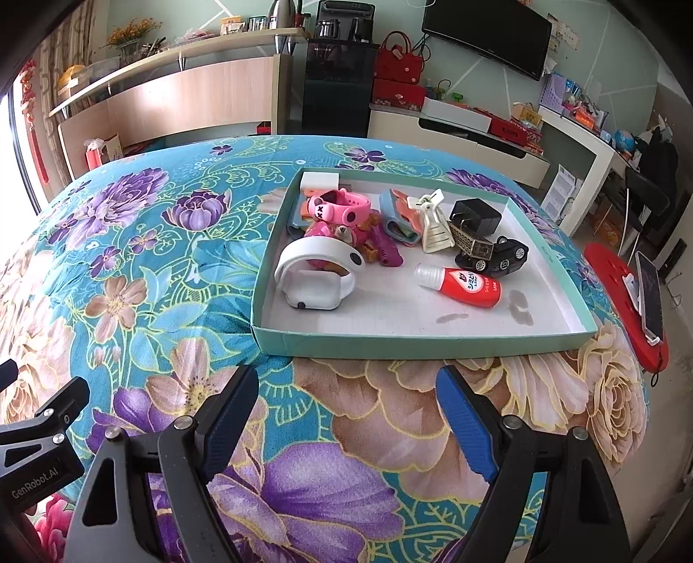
Q1. Tell me the distance from the viewpoint to point (364, 95). Use mm. Roughly is fine.
A1. 993

Q2. Is the gap between the camera and the shallow teal tray at (416, 342) smaller than 300 millimetres?
A2. yes

Q3. What is the true 3D distance from point (289, 416) to the shallow teal tray at (416, 342) (mm)? Roughly is fine.
A3. 86

Q4. How far back from the lens is the black toy car at (503, 260) (mm)? Roughly is fine.
A4. 202

Q5. Quick one: depth of the floral blanket at (130, 269) (mm)? Roughly is fine.
A5. 197

